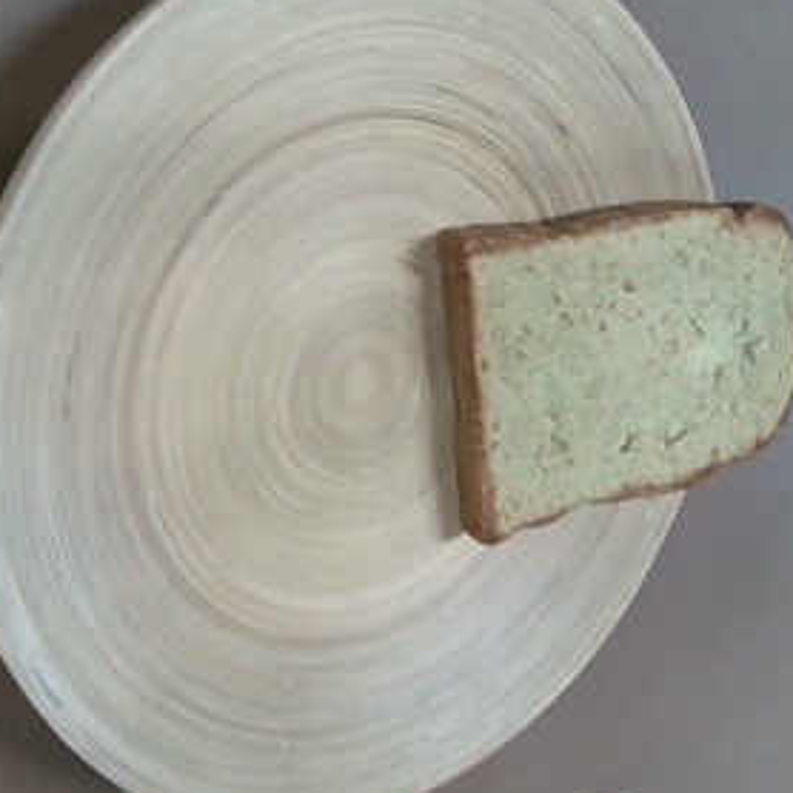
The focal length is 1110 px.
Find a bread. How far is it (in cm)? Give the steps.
Pixel: (623, 340)
Endpoints: (607, 212), (644, 494)
Apparent span = √((644 - 607)² + (494 - 212)²) = 284 px
Real span ≈ 11.1 cm
Distance from the camera = focal length × real span / apparent span = 1110 × 11.1 / 284 = 43.4 cm
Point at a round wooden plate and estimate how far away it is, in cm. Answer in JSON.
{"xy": [238, 597], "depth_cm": 37.0}
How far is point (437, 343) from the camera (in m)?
0.400
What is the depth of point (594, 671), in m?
0.526
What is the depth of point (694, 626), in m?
0.562
